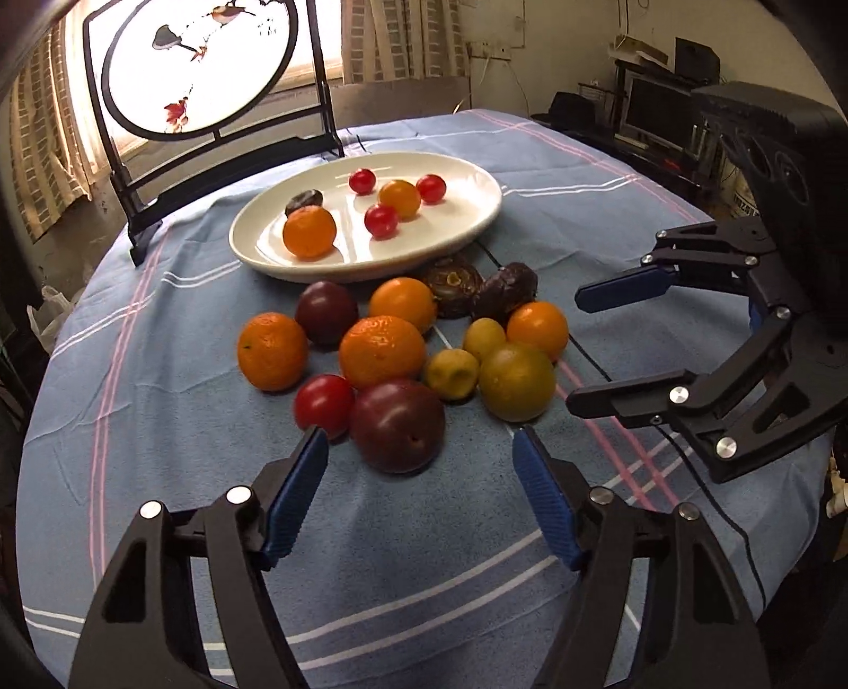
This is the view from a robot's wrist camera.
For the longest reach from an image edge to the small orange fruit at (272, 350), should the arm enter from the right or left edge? Right
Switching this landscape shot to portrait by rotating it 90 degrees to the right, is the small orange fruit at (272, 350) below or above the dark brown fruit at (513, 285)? Above
